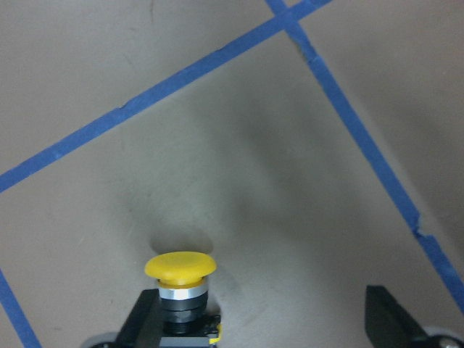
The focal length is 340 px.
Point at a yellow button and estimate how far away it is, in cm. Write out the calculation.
Position in the image: (181, 268)
Opposite edges: (145, 269), (214, 269)
Span in pixels = 214 - 145 = 69 px
Actual span ~ 3.7 cm
Distance = focal length * actual span / span in pixels = 340 * 3.7 / 69 = 18.2 cm
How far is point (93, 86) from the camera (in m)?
0.212
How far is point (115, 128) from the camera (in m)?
0.210
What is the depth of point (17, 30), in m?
0.216
